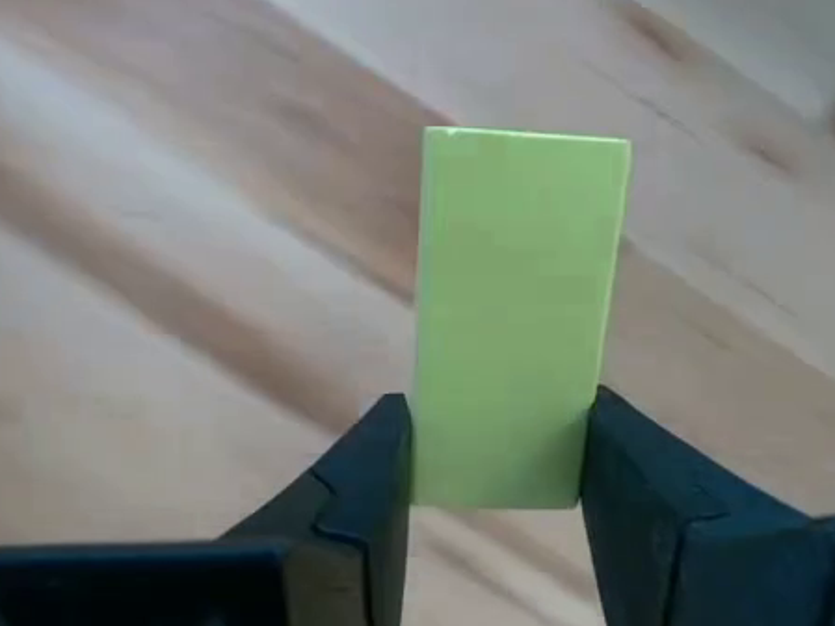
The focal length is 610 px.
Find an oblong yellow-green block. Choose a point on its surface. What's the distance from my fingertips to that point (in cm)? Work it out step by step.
Where the fingertips would meet: pixel (487, 417), depth ≈ 10.9 cm
Oblong yellow-green block: pixel (523, 190), depth ≈ 8.7 cm
Ahead = object depth - fingertip depth = 8.7 - 10.9 = -2.2 cm
Right of the fingertips ≈ 0.3 cm
Down from the fingertips ≈ -3.6 cm
Total distance = √(ahead² + right² + down²) = √((-2.2)² + 0.3² + (-3.6)²) = 4.2 cm
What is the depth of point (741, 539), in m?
0.057
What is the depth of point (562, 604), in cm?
16.9
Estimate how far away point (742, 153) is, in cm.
13.7
